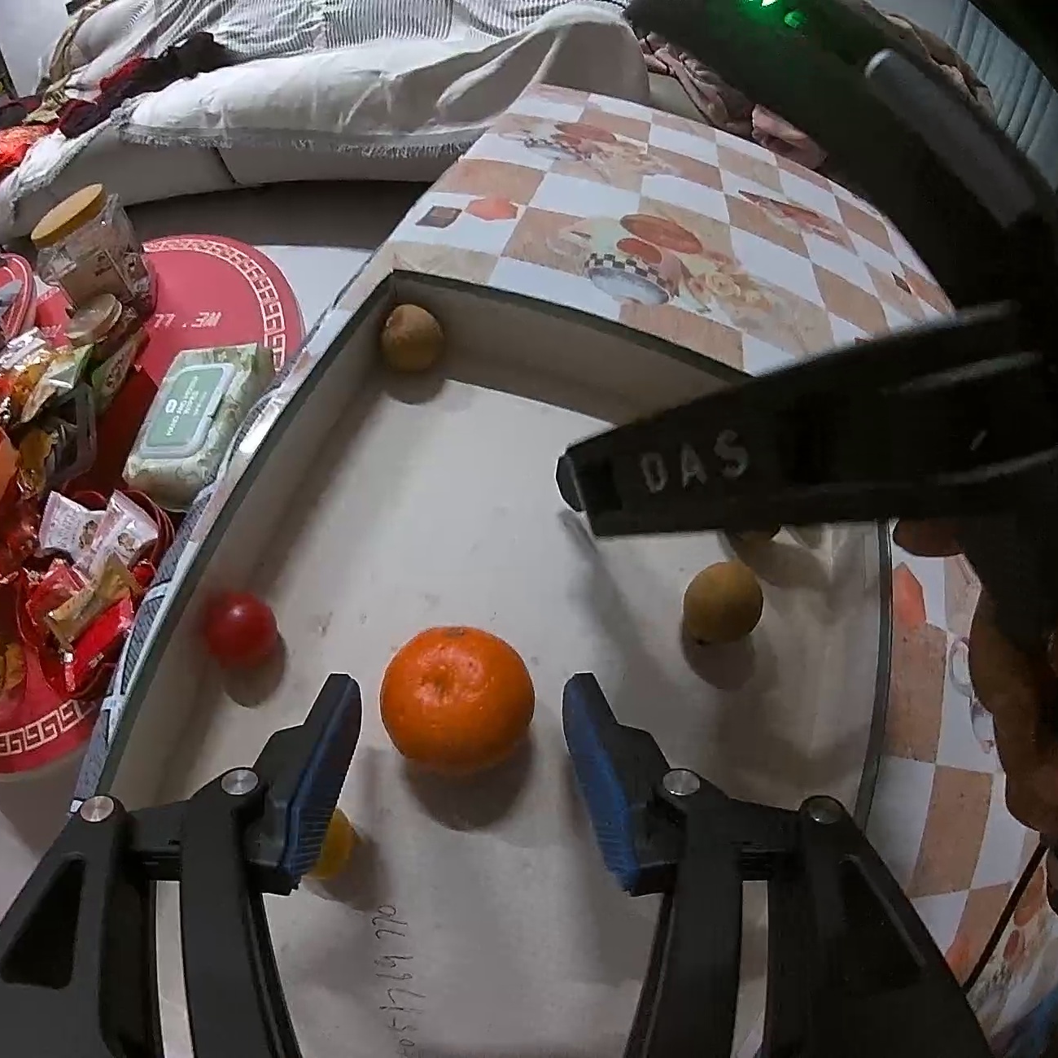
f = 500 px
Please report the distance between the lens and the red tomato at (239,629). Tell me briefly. Estimated at 13.4 centimeters.
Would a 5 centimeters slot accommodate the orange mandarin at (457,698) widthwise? Yep
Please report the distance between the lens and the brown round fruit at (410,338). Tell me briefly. Roughly 17.3 centimeters from the viewpoint.
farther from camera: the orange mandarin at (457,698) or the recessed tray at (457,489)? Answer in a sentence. The more distant is the recessed tray.
